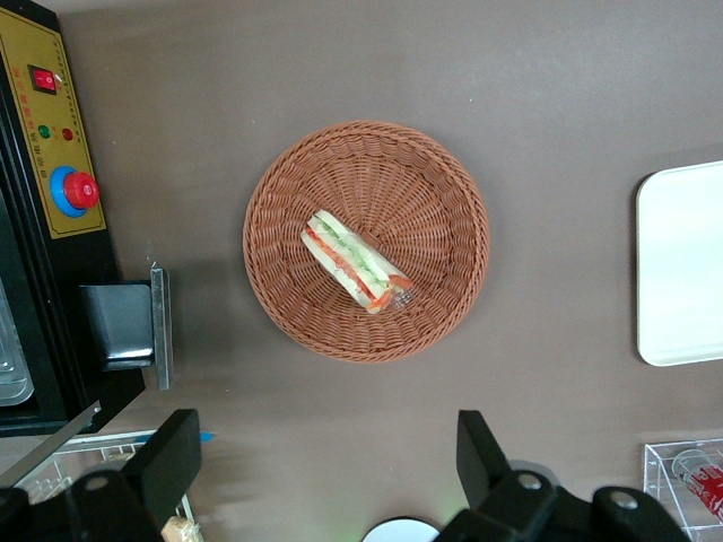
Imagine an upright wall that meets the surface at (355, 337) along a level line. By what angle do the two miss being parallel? 39°.
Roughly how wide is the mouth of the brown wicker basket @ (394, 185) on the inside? 27.2 cm.
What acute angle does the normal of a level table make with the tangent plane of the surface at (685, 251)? 89°.
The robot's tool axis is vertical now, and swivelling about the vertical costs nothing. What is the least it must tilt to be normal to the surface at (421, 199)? 6°.
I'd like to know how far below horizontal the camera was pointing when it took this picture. 75°.
